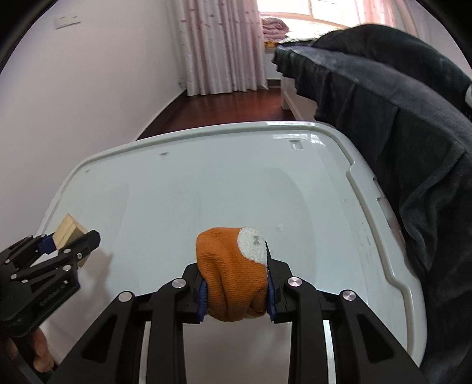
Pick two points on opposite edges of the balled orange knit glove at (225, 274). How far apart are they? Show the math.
True size ~ 3.2 cm
Edge pixels: (201, 276), (268, 271)
Apparent size = sqrt((268 - 201)**2 + (276 - 271)**2) = 67 px
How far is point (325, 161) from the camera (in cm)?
24.0
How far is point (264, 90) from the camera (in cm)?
159.6
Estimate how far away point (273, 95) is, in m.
1.469
